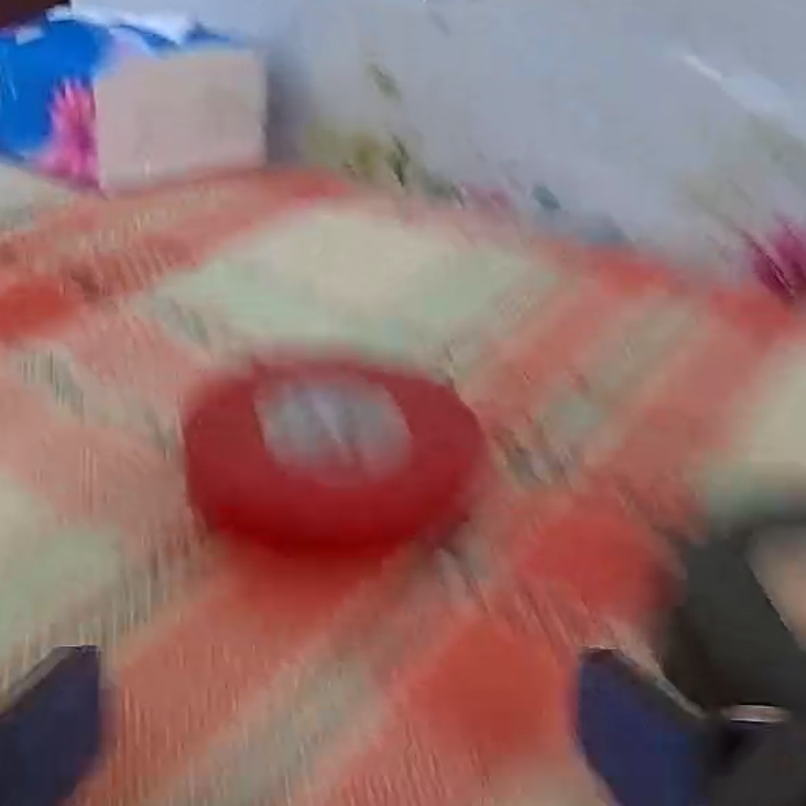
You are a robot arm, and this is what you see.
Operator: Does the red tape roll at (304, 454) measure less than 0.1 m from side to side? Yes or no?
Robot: Yes
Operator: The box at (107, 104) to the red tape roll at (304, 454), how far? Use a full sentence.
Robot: The segment joining the box at (107, 104) and the red tape roll at (304, 454) has a length of 0.241 m.
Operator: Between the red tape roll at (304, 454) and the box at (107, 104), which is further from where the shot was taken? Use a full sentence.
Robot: Looking at the box at (107, 104) and the red tape roll at (304, 454), the one further back is the box.
